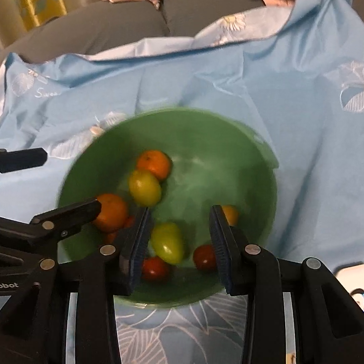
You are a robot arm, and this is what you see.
1. Can you estimate how wide the yellow-green fruit near (145, 187) actually is?
47 millimeters.
2. Estimate the camera's range to the green fruit near (168, 243).
183 millimeters.
3. Range to the green bowl near (250, 159)?
196 millimeters.
4. Estimate the camera's range to the yellow-green fruit near (145, 187).
230 millimeters.
5. If you stretched a string from the green fruit near (168, 243) straight to the yellow-green fruit near (145, 187), how long would it be?
73 millimeters.
